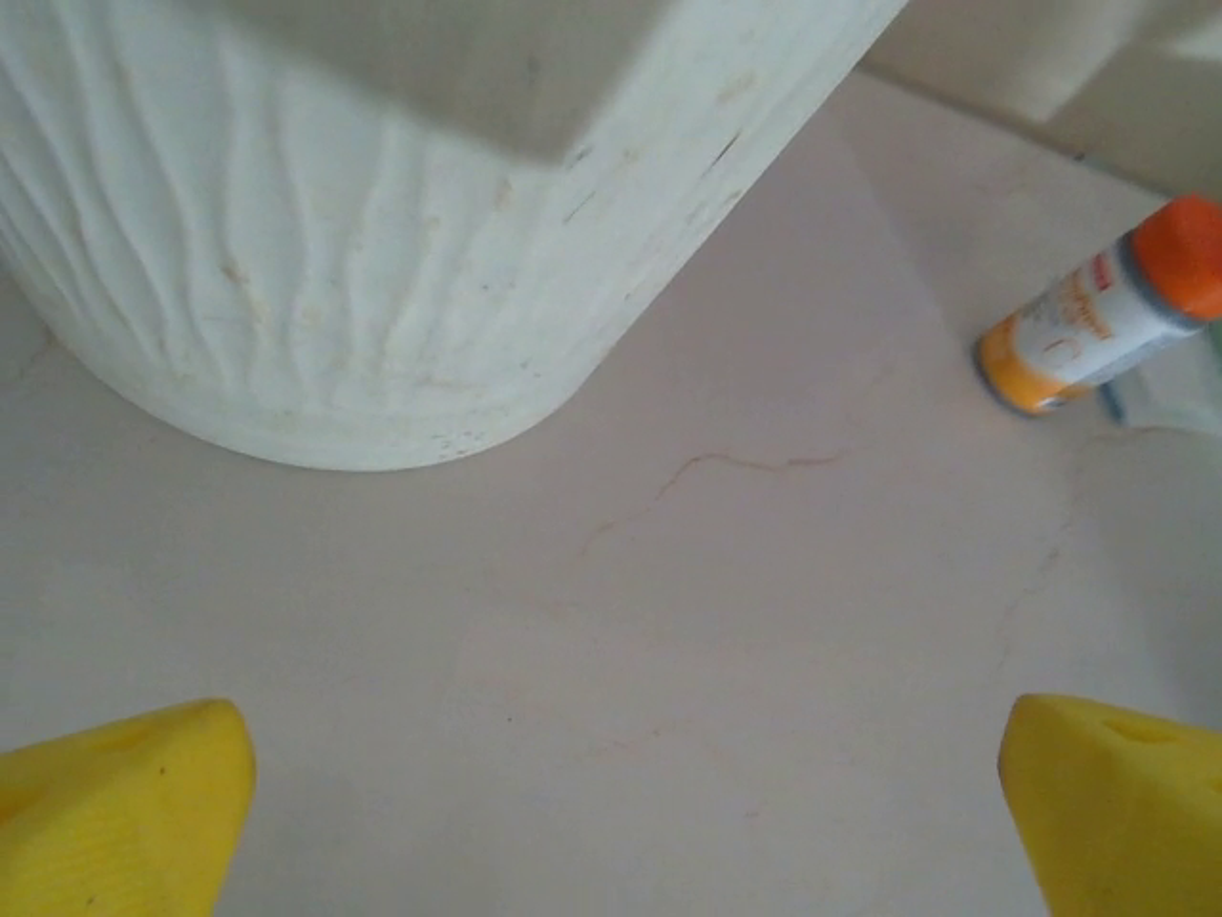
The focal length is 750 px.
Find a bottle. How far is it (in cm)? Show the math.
Position in the image: (1148, 291)
Opposite edges: (1081, 265), (1145, 357)
Apparent size = sqrt((1145 - 1081)^2 + (357 - 265)^2) = 112 px
Physical size: about 4.9 cm
Distance from the camera = focal length * physical size / apparent size = 750 * 4.9 / 112 = 32.8 cm
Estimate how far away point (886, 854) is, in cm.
25.9
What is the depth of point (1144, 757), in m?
0.07
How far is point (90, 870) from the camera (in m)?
0.07
